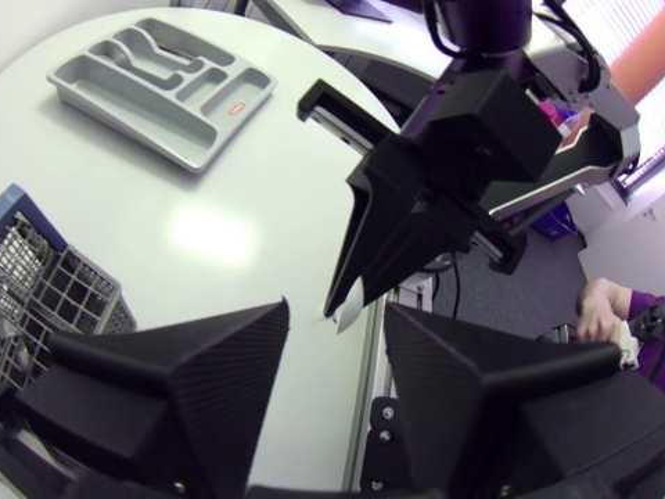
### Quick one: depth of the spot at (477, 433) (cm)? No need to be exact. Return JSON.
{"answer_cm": 4}

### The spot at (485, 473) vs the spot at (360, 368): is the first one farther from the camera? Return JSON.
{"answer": false}

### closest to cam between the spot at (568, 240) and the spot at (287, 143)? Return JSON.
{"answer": "spot at (287, 143)"}

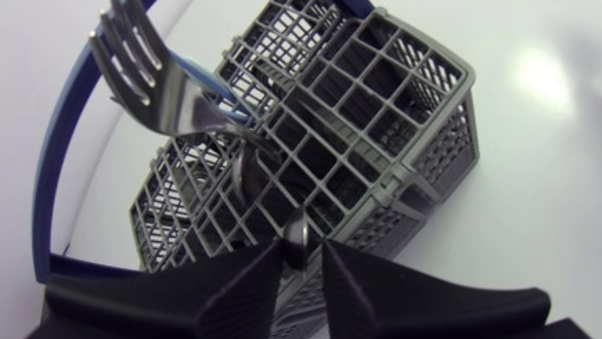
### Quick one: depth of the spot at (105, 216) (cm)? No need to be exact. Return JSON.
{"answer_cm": 54}

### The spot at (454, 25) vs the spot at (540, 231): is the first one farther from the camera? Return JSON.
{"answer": true}

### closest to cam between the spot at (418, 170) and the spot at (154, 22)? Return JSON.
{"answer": "spot at (418, 170)"}

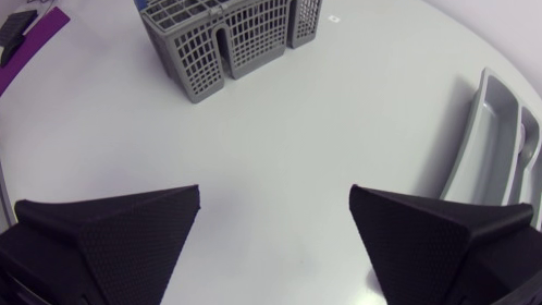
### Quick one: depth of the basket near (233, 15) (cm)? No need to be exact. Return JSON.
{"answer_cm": 22}

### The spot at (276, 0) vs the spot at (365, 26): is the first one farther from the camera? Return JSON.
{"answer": false}

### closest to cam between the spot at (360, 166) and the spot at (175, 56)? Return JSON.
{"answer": "spot at (175, 56)"}

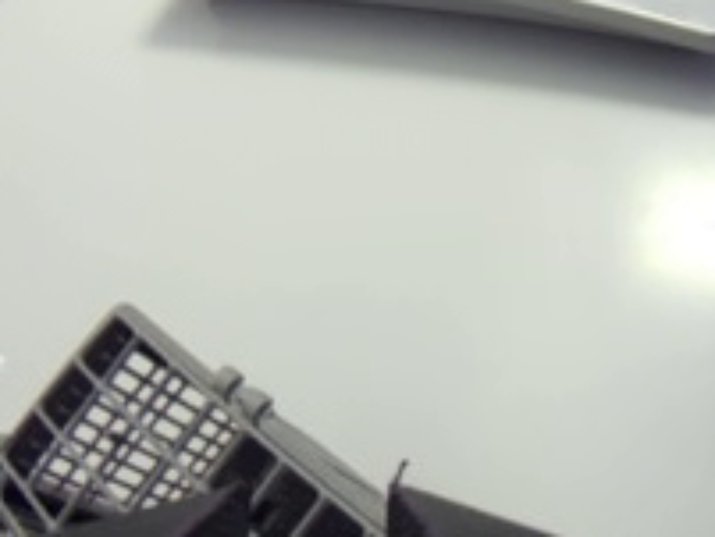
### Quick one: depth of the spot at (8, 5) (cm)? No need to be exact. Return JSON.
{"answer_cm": 63}

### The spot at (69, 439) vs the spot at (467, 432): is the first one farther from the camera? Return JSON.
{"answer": false}

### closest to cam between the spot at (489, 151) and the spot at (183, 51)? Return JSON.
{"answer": "spot at (489, 151)"}

